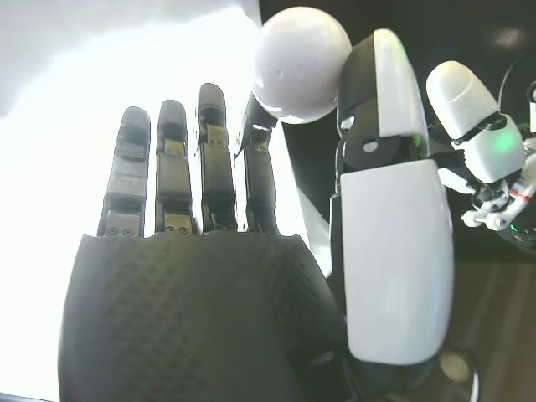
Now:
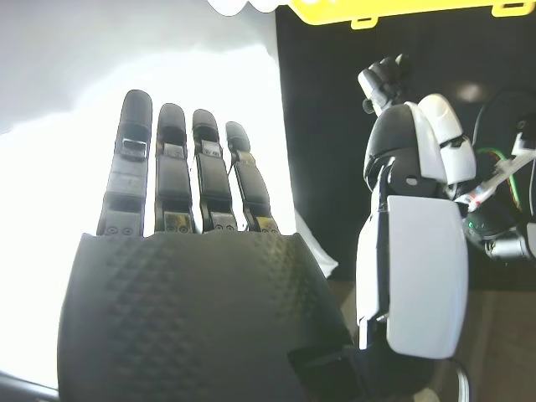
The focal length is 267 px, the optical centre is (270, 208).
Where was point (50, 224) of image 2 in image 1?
[9, 244]
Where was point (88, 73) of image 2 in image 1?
[15, 69]
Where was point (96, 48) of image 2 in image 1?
[19, 37]
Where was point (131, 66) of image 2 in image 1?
[67, 53]
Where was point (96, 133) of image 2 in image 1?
[41, 138]
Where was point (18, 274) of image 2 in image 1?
out of view
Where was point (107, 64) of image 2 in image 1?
[37, 55]
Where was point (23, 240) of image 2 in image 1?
out of view
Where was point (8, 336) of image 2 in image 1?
out of view
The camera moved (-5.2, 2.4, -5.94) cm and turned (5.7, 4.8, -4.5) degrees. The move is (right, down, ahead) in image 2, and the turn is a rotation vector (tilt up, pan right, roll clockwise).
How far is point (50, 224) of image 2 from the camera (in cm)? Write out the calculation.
Same point in image 1: (9, 244)
Lens distortion: too large to triangulate
Estimated depth ≈ 31.7 cm
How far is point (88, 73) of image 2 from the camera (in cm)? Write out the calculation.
Same point in image 1: (15, 69)
Lens distortion: too large to triangulate
Estimated depth ≈ 30.5 cm
